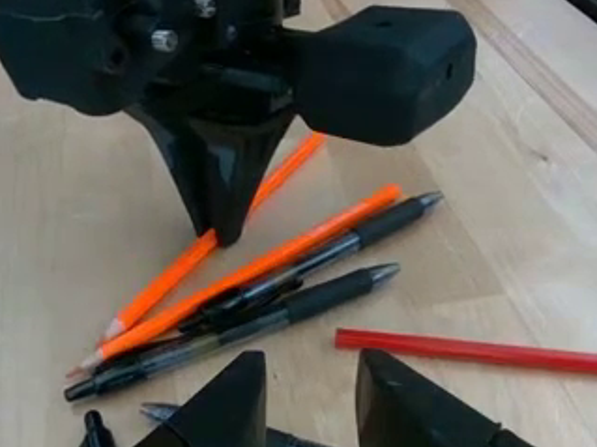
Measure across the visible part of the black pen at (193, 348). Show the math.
Real size: about 14.2 cm
Endpoints: (66, 399), (398, 267)
Size in pixels = sqrt((398 - 66)^2 + (399 - 267)^2) = 357 px
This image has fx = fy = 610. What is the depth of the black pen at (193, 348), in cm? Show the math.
Distance from the camera = focal length * real size / size in pixels = 610 * 14.2 / 357 = 24.3 cm
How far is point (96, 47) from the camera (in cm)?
17.5
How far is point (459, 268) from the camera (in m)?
0.26
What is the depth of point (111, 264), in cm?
26.8
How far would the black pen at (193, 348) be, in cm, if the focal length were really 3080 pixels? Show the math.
Distance from the camera = focal length * real size / size in pixels = 3080 * 14.2 / 357 = 122.5 cm
